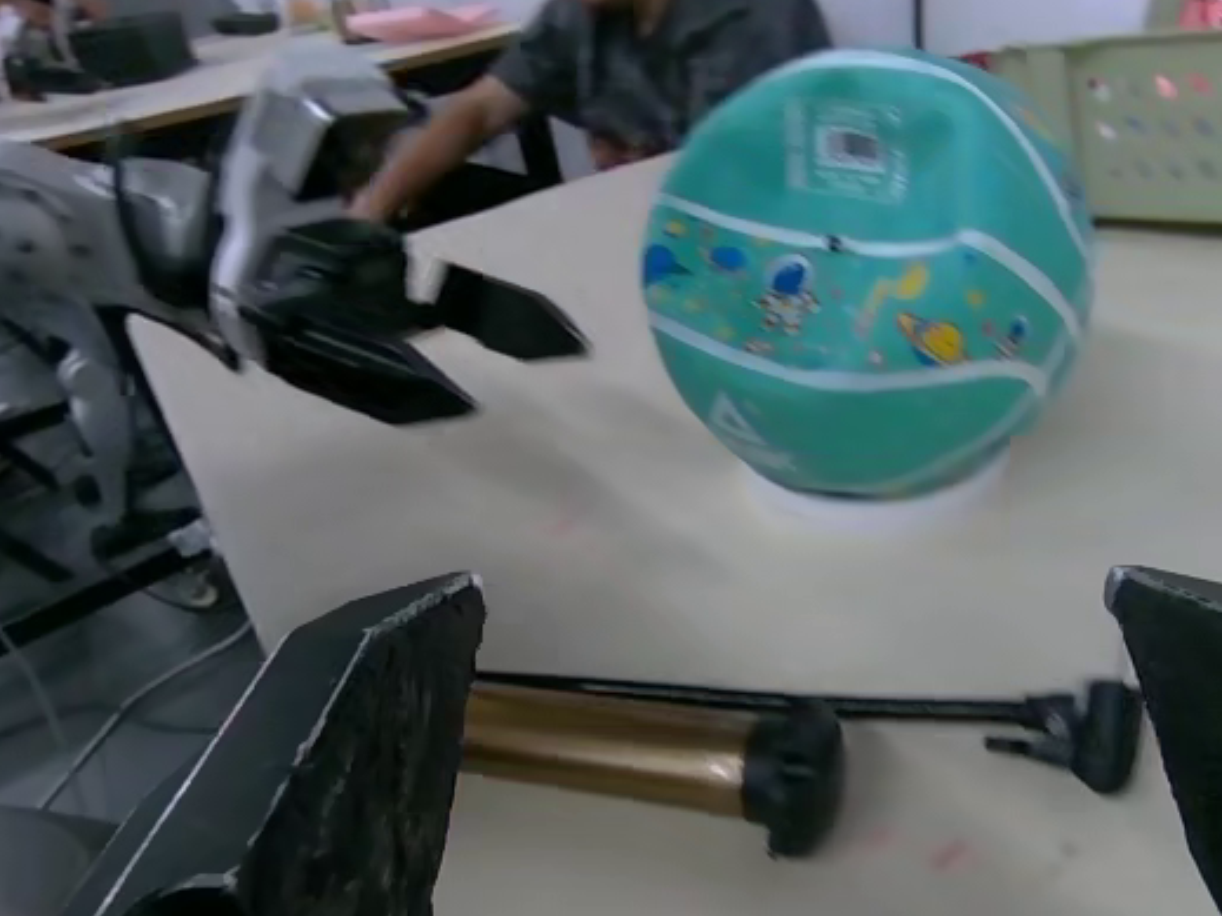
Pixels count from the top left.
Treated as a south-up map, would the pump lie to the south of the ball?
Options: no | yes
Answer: no
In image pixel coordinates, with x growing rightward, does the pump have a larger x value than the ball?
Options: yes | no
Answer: no
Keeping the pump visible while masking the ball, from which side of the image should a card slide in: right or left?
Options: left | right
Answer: right
